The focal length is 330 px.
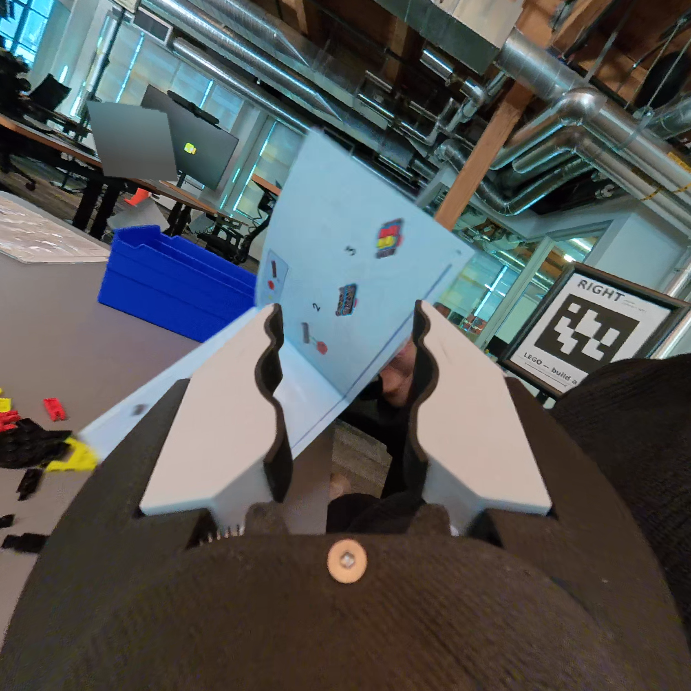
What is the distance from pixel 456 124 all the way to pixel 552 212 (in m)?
1.568

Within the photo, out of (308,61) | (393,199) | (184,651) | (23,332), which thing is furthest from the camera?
(308,61)

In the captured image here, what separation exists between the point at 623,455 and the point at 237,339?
0.283 meters

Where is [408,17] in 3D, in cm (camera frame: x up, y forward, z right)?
(228.3, 220.5, 44.1)

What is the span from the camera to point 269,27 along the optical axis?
154.10 inches

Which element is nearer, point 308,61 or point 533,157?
point 533,157

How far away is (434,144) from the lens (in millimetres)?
4284

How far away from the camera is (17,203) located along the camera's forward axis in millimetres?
629

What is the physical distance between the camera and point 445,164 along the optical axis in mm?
4236

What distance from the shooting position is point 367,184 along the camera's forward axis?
163mm

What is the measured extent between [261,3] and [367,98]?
2172 millimetres

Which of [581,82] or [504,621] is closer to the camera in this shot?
[504,621]

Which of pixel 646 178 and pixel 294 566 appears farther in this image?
pixel 646 178

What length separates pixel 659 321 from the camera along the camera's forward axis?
0.683 meters

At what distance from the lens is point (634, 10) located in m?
2.203

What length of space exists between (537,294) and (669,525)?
16.053ft

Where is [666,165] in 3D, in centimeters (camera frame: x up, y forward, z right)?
(115.7, 201.6, 205.1)

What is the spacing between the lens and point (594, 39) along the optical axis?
2.338 m

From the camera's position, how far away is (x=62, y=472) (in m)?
0.222

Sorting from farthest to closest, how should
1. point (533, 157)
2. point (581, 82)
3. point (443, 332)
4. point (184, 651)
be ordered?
point (533, 157)
point (581, 82)
point (443, 332)
point (184, 651)

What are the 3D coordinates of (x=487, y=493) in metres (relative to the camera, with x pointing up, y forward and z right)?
(-0.029, 0.064, 0.028)

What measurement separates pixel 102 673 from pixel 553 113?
2988 mm

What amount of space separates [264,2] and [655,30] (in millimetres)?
4651
